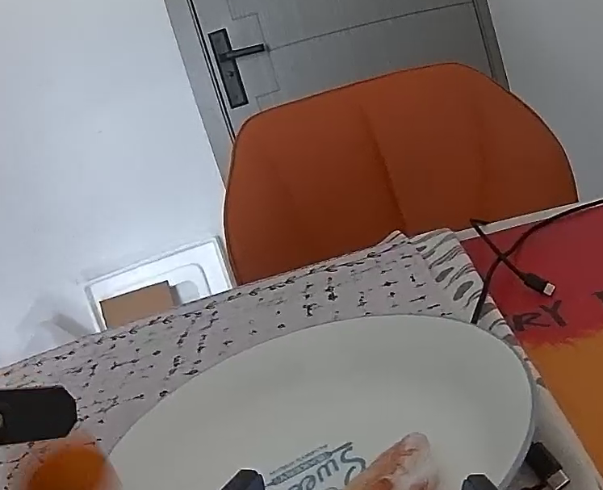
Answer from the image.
Are the camera and the spot at pixel (x=378, y=33) separated by more than 0.7 metres? Yes or no?
yes
Under 0.28 metres from the camera, the spot at pixel (x=485, y=458)? Yes or no?
yes
Can you measure the spot at pixel (x=90, y=225) to the spot at pixel (x=378, y=33)?
1.050 metres
depth of the spot at pixel (x=27, y=67)
1.710 metres
From this vantage point, how far off is the spot at pixel (x=90, y=225)?
1.844 metres
Is the spot at pixel (x=356, y=408) or is the spot at pixel (x=559, y=182) the farther one from the camera?
the spot at pixel (x=559, y=182)
What's the camera's distance to the spot at pixel (x=380, y=295)?
0.466 metres
